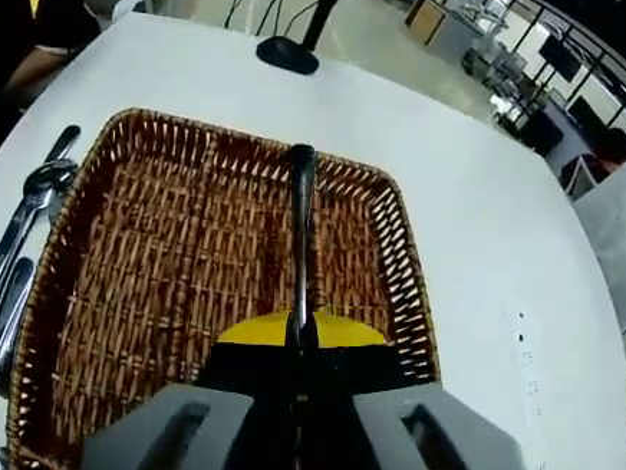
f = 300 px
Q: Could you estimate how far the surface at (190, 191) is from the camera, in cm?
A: 23.4 centimetres
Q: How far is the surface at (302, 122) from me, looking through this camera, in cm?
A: 34.7 centimetres
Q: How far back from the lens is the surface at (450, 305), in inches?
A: 11.3 inches
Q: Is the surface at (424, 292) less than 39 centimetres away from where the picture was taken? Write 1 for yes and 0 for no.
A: 1
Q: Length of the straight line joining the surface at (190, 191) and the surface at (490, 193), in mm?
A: 451 millimetres
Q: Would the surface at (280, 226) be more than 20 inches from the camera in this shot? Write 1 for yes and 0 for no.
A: 0
